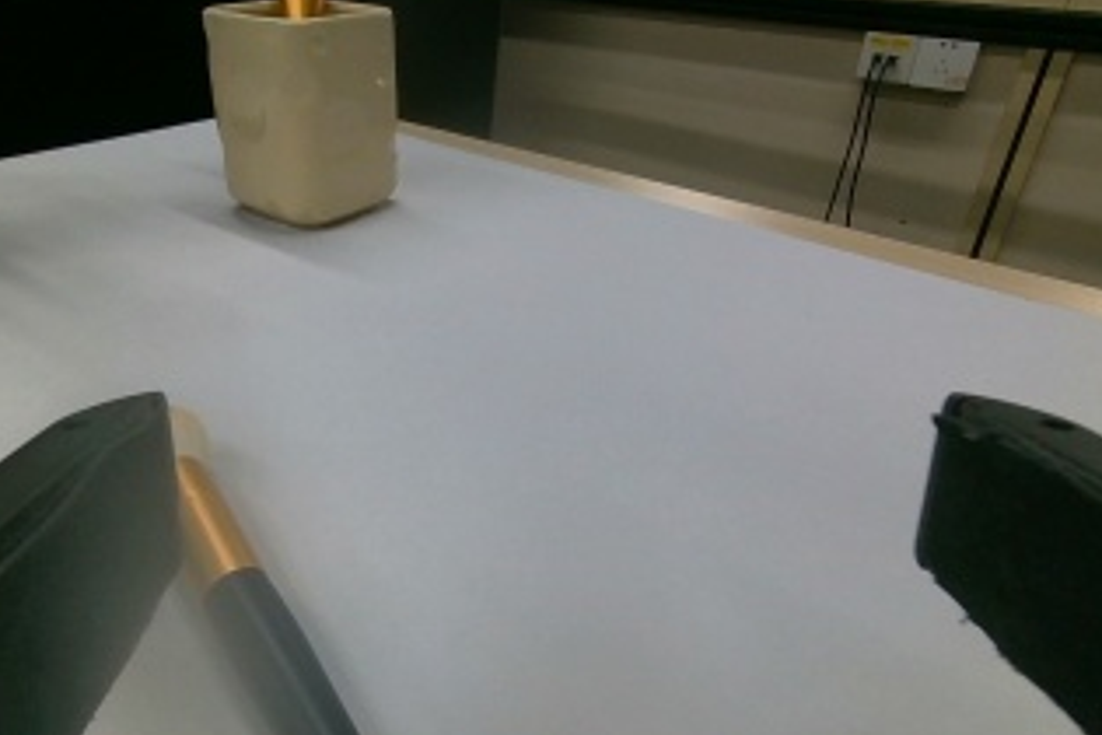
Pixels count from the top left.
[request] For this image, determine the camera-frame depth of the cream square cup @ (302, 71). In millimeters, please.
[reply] Looks like 377 mm.
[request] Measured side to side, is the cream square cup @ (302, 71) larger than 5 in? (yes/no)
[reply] no
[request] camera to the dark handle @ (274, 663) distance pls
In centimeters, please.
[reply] About 16.7 cm.
